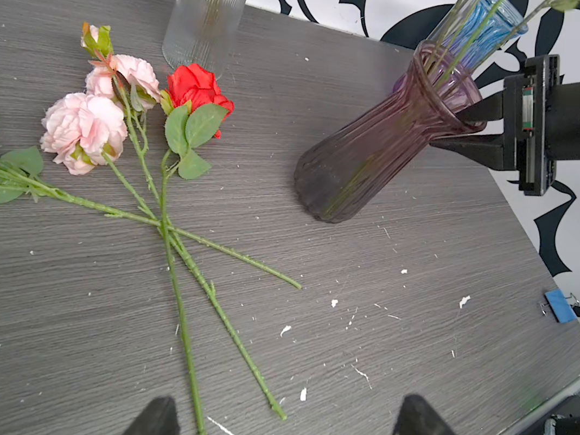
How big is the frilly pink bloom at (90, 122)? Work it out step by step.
Real size ≈ 7.4 cm
Endpoints: (61, 163), (108, 98)
Apparent size = sqrt((108 - 61)^2 + (163 - 98)^2) = 80 px
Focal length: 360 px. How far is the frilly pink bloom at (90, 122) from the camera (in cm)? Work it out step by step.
Depth = focal length * real size / apparent size = 360 * 7.4 / 80 = 33.3 cm
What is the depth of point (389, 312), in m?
0.467
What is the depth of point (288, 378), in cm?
36.5
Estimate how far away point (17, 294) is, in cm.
29.4
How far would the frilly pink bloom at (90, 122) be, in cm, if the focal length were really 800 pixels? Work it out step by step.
Depth = focal length * real size / apparent size = 800 * 7.4 / 80 = 74.0 cm
